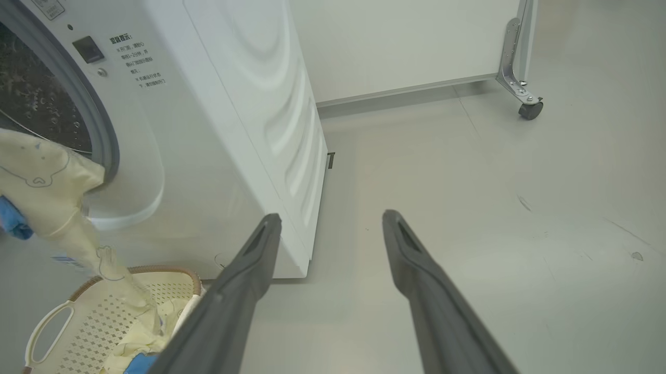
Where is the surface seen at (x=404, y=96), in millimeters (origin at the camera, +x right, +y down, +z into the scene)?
(257, -316, 929)

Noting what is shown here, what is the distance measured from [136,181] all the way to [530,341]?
621 mm

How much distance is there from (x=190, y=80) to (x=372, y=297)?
431mm

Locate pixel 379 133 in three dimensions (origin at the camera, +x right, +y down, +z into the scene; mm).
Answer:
(146, -160, 812)

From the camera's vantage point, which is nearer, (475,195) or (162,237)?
(162,237)

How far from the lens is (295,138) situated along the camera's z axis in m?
0.491

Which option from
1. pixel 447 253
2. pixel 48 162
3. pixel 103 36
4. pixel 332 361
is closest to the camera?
pixel 103 36

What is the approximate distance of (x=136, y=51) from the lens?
0.693 feet

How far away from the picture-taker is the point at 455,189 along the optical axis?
0.596 metres

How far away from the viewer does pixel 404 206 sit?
59.1 cm

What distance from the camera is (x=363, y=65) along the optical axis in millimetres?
751

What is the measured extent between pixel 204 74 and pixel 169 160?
0.113 metres

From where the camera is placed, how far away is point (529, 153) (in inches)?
24.55

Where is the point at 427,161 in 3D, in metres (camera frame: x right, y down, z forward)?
(0.250, -0.058, 0.680)

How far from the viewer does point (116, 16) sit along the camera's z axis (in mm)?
193

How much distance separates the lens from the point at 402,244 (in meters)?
0.088

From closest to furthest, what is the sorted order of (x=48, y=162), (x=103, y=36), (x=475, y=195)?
(x=103, y=36) < (x=48, y=162) < (x=475, y=195)

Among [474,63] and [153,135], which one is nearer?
[153,135]

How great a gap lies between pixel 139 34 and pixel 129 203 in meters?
0.291

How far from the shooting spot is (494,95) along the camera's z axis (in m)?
0.824

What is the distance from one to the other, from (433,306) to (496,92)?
0.977 meters

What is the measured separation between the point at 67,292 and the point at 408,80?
110.0cm

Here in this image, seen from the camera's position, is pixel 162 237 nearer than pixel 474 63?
Yes
